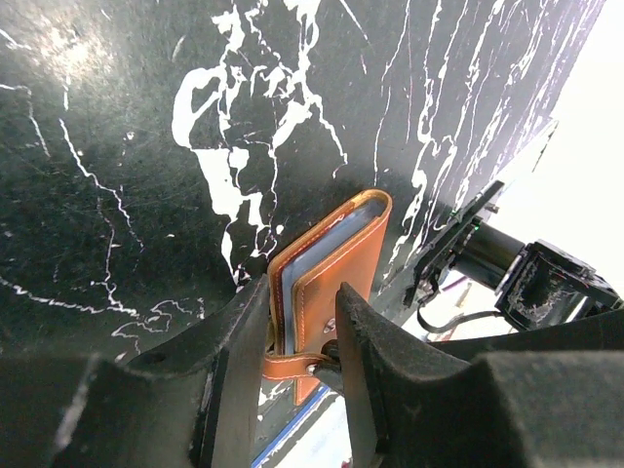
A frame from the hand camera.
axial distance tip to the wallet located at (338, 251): 0.023 m
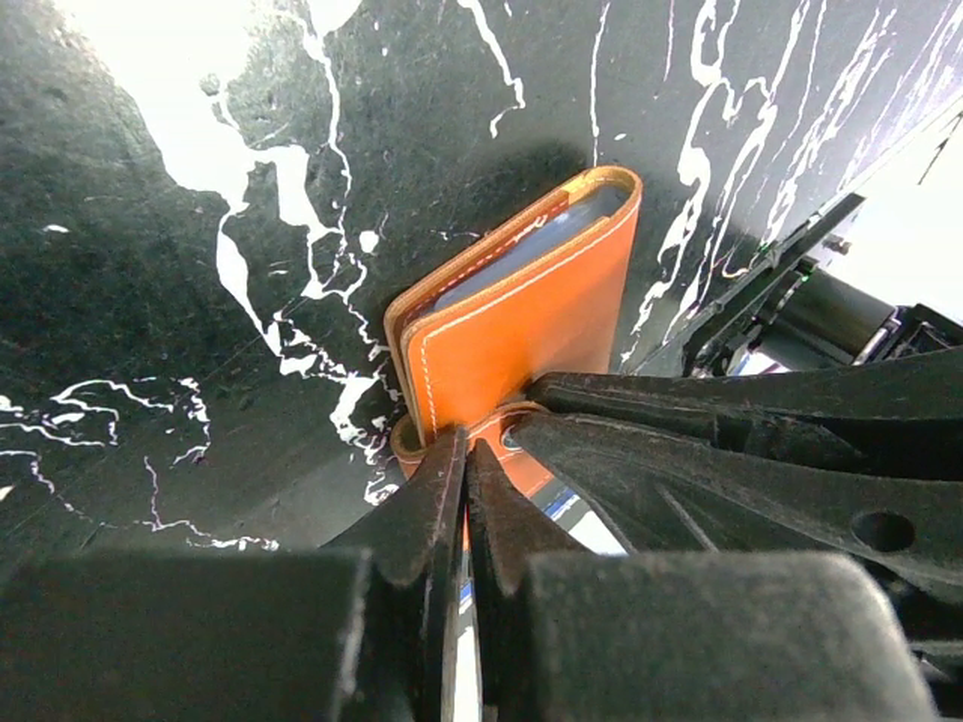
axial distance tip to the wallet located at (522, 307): 0.014 m
